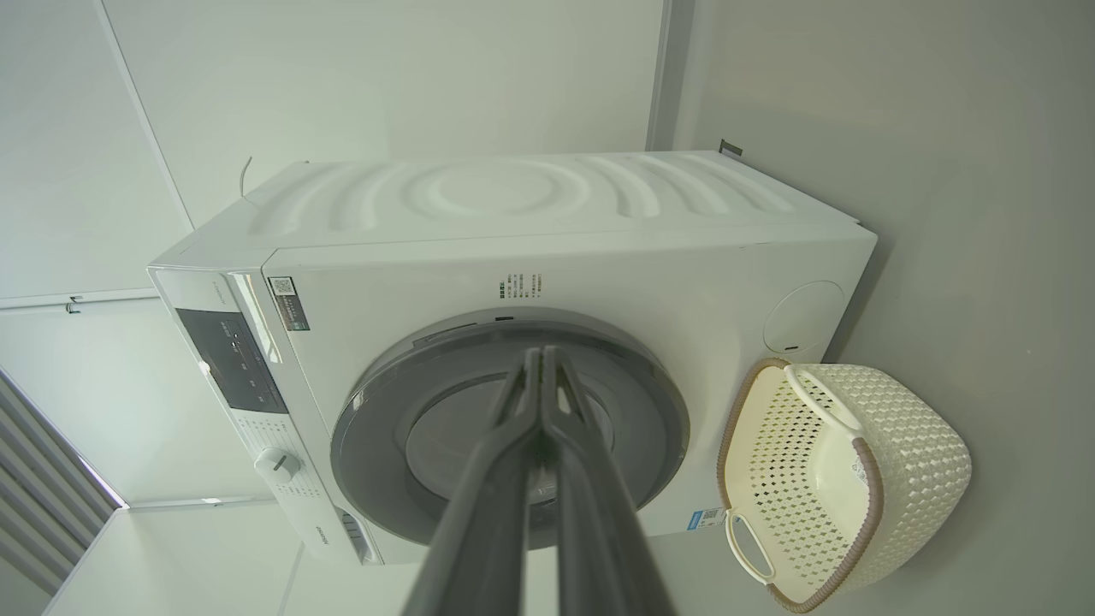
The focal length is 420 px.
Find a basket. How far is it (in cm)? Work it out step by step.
Location: (842, 456)
Opposite edges: (736, 558), (906, 388)
Apparent size = sqrt((906 - 736)**2 + (558 - 388)**2) = 240 px
Real size ~ 31.4 cm
Distance = focal length * real size / apparent size = 420 * 31.4 / 240 = 55.0 cm
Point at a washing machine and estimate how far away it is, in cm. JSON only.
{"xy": [363, 292], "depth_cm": 42.8}
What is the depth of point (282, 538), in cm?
134.2
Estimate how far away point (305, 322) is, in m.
0.435
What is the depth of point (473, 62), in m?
0.897
